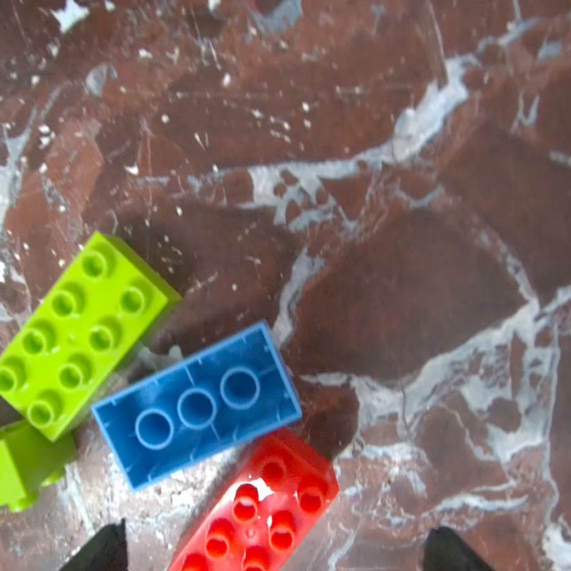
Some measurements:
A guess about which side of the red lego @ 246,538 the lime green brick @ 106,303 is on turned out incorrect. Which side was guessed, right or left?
right
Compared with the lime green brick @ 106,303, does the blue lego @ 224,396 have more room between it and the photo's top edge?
yes
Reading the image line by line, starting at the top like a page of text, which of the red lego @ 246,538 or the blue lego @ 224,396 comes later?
the red lego
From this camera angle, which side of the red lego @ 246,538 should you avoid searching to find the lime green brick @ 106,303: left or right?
right
